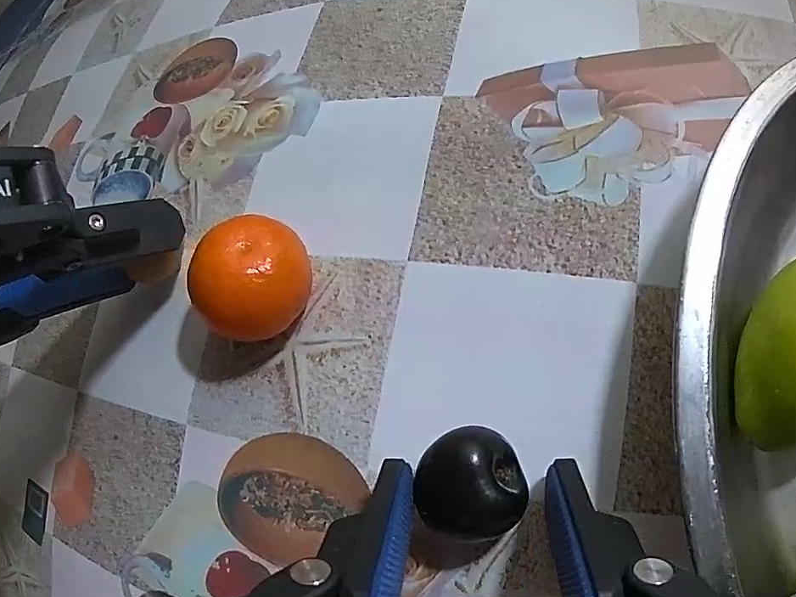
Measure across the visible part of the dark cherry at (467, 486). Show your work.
True span: about 2.7 cm
Edge pixels: (445, 433), (489, 539)
Span in pixels = sqrt((489 - 445)^2 + (539 - 433)^2) = 115 px
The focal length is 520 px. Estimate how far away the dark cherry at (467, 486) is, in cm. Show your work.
Distance = focal length * true span / span in pixels = 520 * 2.7 / 115 = 12.2 cm
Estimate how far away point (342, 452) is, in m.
0.140
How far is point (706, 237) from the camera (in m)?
0.105
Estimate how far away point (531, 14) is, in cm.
16.7
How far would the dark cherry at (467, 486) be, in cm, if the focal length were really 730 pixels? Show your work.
Distance = focal length * true span / span in pixels = 730 * 2.7 / 115 = 17.1 cm
